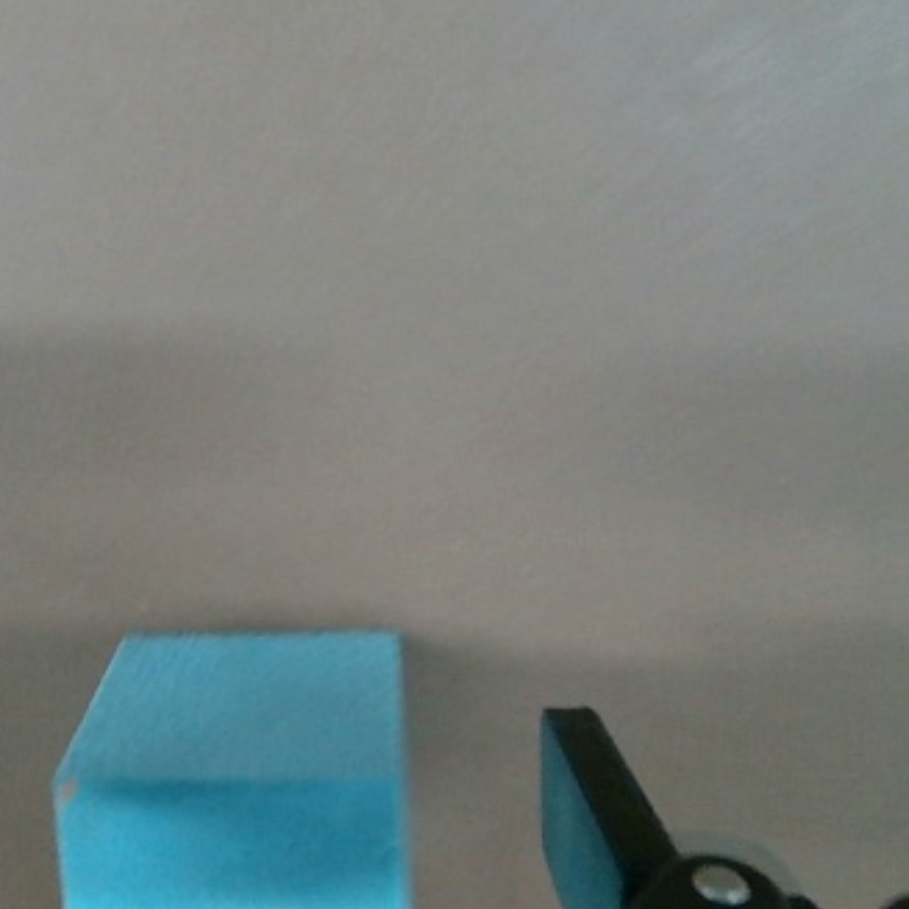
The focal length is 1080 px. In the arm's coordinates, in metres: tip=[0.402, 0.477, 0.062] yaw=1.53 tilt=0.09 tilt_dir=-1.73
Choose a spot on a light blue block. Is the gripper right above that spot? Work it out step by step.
Light blue block: at (232, 810)
Spot straight below the gripper: (270, 588)
Gap right in the image ~ 0.001 m
Gap up in the image ~ -0.013 m
Image right, in the arm's axes = (cos(yaw), sin(yaw)) = (cos(1.53), sin(1.53)) = (0.041, 0.999)
Image up, in the arm's axes = (-sin(yaw), cos(yaw)) = (-0.999, 0.041)
Move = gap right * image right + gap up * image up = 0.001 * (0.041, 0.999) + (-0.013) * (-0.999, 0.041) = (0.013, 0.000) m
New position = tip + move = (0.402, 0.477) + (0.013, 0.000) = (0.415, 0.477) m
Length of the move = sqrt(0.013**2 + 0.000**2) = 0.013 m
Lined up (within 0.02 m)? 0.013 < 0.02, so yes
